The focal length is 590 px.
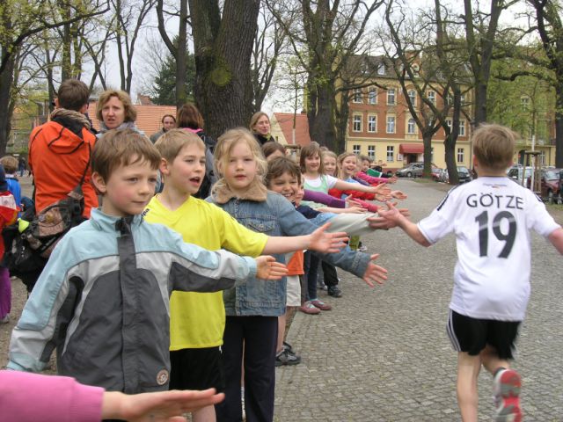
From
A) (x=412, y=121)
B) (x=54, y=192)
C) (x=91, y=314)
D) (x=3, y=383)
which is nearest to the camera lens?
(x=3, y=383)

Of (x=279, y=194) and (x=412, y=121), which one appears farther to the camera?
(x=412, y=121)

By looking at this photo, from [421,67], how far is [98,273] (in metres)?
38.4

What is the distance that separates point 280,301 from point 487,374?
7.61 ft

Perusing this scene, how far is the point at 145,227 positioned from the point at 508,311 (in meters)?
2.05

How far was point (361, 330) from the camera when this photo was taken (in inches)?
248

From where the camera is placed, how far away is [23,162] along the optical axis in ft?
172

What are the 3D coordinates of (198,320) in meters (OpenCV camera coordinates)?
(-0.42, 0.56, 3.02)

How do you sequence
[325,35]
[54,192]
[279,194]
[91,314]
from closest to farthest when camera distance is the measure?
[91,314], [279,194], [54,192], [325,35]

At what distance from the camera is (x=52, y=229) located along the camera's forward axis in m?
4.24

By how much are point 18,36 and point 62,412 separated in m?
16.4

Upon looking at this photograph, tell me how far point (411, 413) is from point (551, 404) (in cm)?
102

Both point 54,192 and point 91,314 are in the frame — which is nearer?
point 91,314

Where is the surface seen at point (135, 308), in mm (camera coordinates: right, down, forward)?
(-565, 377, 2297)

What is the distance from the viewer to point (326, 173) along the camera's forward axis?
7734mm

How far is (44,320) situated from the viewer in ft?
7.23

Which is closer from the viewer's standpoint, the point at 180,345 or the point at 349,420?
the point at 180,345

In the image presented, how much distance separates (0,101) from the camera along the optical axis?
1947 cm

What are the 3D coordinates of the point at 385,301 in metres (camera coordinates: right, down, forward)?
(1.35, 1.18, 7.68)

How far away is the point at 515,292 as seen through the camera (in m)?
3.28

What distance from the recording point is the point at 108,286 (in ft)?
7.48

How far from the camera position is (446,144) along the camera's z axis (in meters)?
38.9

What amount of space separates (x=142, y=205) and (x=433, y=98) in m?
75.9
